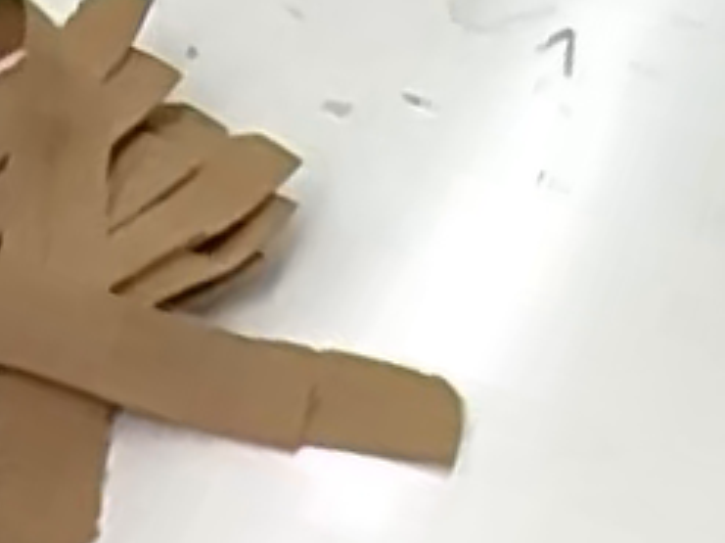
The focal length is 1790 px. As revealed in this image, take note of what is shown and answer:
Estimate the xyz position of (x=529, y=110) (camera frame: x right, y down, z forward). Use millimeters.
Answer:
(49, -48, 541)

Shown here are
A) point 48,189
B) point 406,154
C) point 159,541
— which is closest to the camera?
point 159,541

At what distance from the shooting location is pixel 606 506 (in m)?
0.44

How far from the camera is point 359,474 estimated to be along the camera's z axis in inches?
17.49

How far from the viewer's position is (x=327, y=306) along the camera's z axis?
1.569ft

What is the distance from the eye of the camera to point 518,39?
0.56 m

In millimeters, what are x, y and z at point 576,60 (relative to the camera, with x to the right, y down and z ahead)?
(65, -65, 557)

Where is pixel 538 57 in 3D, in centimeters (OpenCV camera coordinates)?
(5.4, -6.6, 55.8)

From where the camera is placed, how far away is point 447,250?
19.63 inches

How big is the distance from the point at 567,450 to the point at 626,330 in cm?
4.4

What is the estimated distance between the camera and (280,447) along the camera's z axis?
44.7cm

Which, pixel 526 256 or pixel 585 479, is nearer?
pixel 585 479

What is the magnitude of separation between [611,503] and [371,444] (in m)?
0.06

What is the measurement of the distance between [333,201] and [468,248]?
4.1 cm

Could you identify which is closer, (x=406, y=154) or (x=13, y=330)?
(x=13, y=330)

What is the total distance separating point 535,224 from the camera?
1.666 ft

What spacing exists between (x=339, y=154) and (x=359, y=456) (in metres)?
0.11

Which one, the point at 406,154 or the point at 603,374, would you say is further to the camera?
the point at 406,154

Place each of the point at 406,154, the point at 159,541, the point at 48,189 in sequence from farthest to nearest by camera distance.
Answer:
the point at 406,154 > the point at 48,189 > the point at 159,541

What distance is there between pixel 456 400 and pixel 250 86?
0.431ft

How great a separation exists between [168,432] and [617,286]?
0.425 feet

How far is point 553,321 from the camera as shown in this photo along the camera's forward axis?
0.48 meters

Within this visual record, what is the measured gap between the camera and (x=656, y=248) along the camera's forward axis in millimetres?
500
